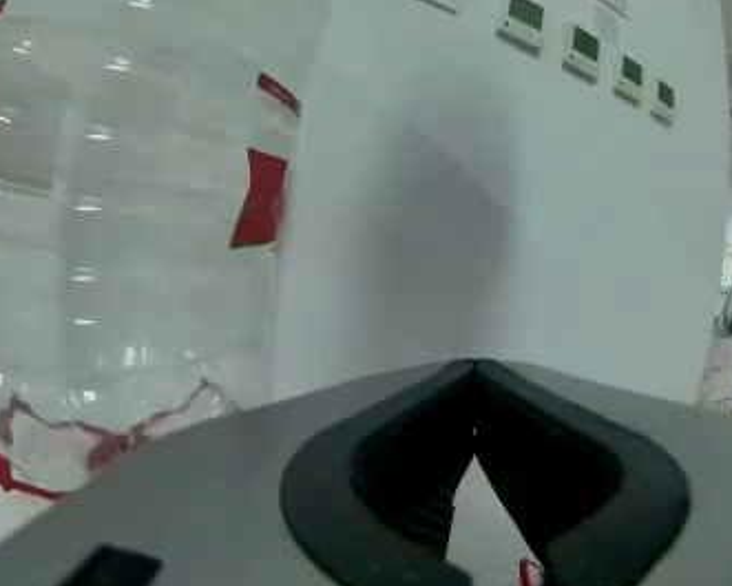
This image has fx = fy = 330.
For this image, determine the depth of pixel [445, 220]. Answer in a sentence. The z-distance from the camera to pixel [445, 220] is 42cm.
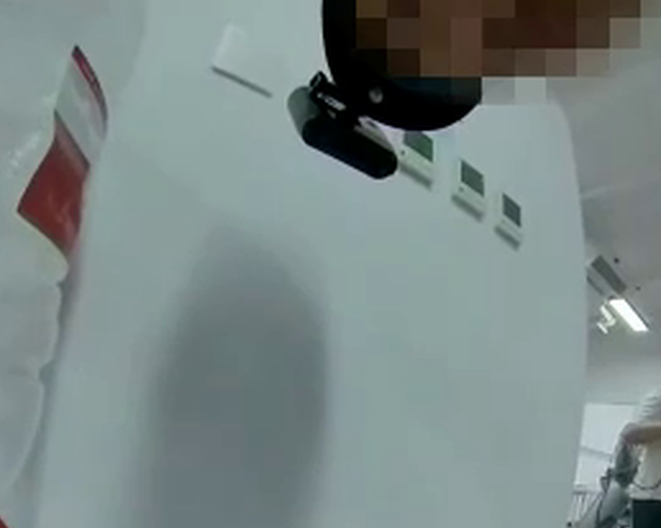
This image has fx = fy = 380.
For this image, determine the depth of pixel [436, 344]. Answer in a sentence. The z-distance from the camera to pixel [436, 344] is 57cm.
